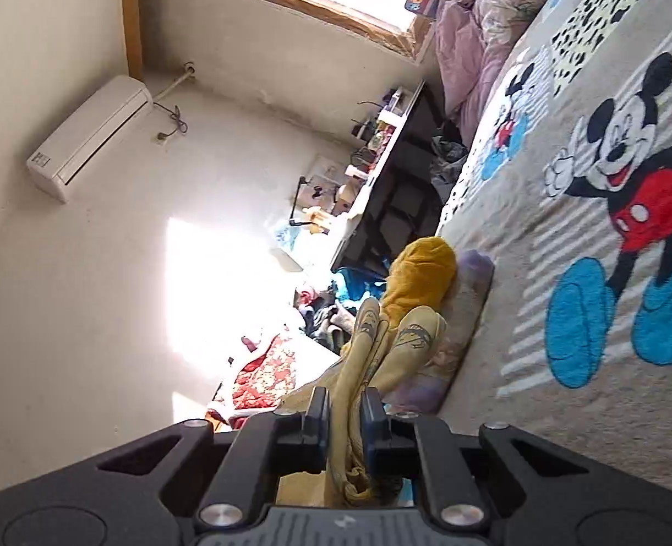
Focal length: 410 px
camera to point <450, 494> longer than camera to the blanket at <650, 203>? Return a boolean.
False

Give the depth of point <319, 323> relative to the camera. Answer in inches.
That's 54.9 in.

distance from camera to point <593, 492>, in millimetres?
Point <593, 492> sits about 52 mm away.

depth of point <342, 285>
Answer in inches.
The depth is 54.4 in.

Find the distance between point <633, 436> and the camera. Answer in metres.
0.178 m.

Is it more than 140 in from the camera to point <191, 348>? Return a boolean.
False

